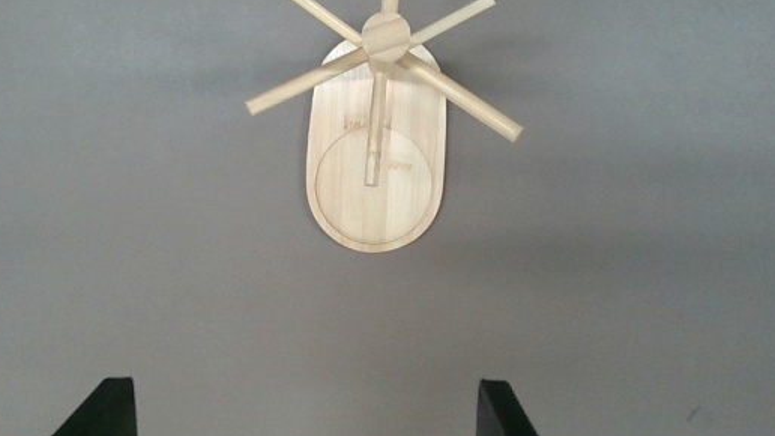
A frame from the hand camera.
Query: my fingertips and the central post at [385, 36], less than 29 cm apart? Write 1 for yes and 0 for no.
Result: 1
